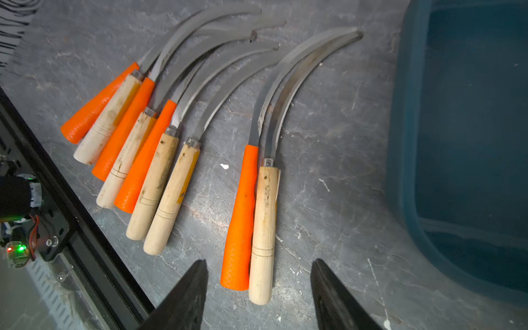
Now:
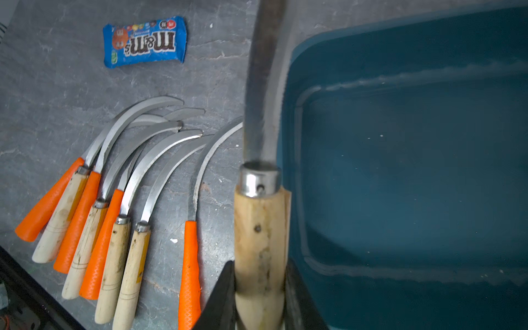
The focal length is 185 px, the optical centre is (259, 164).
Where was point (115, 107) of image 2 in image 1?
[181, 13]
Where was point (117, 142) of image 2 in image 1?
[177, 50]
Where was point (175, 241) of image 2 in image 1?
[226, 167]
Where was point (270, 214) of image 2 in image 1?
moved
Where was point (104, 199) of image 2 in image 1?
[154, 108]
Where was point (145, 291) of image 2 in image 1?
[182, 218]
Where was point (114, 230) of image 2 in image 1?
[162, 141]
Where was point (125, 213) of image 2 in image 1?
[176, 126]
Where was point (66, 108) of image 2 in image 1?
[129, 12]
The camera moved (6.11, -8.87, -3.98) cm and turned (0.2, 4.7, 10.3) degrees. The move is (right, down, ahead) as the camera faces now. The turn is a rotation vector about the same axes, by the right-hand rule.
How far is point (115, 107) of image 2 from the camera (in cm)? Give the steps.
In image 1: (181, 13)
Lens distortion: small, but non-square pixels can throw off triangulation
Depth ≈ 28.8 cm
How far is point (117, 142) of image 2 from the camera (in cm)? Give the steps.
In image 1: (177, 50)
Lens distortion: small, but non-square pixels can throw off triangulation
Depth ≈ 28.4 cm
